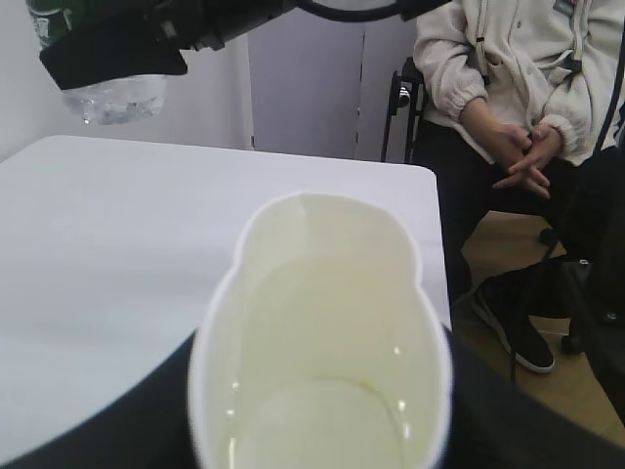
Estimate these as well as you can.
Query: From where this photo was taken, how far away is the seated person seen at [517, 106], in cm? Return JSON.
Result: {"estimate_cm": 111.1}
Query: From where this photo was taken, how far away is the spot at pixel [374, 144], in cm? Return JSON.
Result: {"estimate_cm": 171.1}
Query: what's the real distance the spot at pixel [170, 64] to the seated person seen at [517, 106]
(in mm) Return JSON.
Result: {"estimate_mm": 1015}
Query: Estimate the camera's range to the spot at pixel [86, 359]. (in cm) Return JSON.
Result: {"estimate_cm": 37.5}
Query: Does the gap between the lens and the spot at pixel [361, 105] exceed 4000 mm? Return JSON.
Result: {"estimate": false}
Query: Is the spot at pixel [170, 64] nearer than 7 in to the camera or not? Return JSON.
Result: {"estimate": false}
